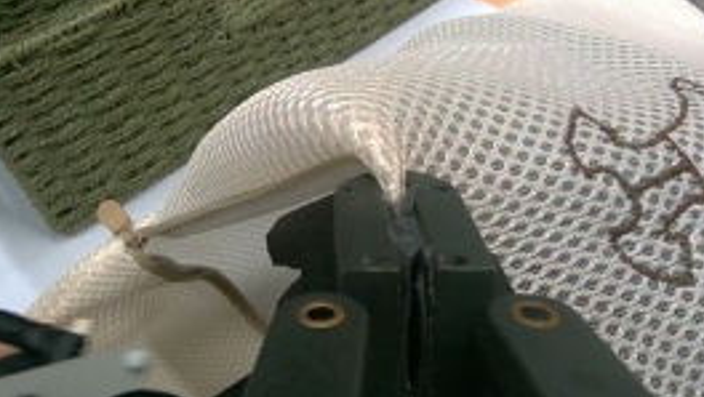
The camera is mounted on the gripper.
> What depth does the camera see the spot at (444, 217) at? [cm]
9.4 cm.
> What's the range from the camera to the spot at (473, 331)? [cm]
7.8 cm.
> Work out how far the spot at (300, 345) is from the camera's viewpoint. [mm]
66 mm.
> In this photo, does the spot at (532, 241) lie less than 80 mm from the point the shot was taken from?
No.
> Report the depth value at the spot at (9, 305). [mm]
330 mm.
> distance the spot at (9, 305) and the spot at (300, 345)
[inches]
13.0 in.
